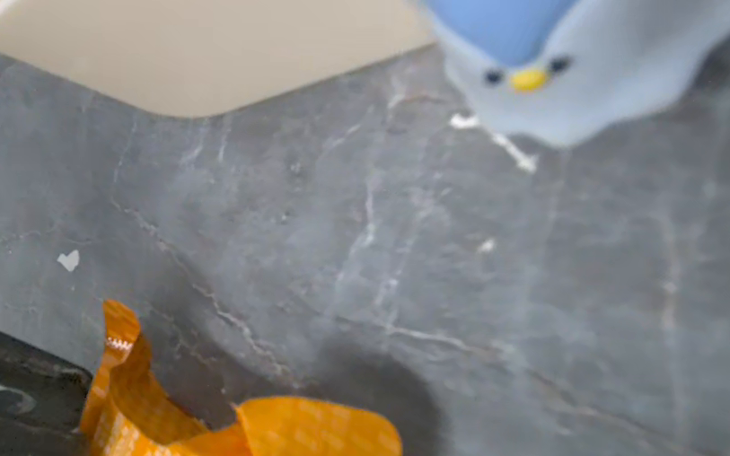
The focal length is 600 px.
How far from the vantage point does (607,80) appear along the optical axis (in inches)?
2.80

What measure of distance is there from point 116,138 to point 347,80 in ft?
0.235

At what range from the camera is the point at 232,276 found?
0.401ft

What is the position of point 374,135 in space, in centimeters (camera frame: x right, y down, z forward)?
(0.0, -1.4, 11.1)

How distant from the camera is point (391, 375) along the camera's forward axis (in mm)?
99

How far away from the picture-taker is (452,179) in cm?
10.2

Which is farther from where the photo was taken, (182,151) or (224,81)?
(182,151)

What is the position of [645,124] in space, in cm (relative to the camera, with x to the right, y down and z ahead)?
(3.3, -1.1, 9.0)

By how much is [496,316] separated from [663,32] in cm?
3.8

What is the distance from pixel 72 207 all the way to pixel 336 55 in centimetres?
9.4

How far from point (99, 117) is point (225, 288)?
0.237 feet

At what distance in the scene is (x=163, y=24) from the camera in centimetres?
9.7

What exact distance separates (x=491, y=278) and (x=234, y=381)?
52mm

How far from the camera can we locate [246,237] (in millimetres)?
122

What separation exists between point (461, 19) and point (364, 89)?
0.049 metres

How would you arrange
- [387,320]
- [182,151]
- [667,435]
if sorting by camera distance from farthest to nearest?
1. [182,151]
2. [387,320]
3. [667,435]

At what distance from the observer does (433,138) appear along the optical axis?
10.5cm

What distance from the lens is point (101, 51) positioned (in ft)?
0.339

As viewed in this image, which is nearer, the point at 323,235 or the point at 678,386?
the point at 678,386

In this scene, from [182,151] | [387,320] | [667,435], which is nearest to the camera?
[667,435]

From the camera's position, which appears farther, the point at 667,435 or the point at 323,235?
the point at 323,235

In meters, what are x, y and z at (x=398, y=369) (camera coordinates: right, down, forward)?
(0.005, 0.021, 0.099)

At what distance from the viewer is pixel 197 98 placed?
0.124 m
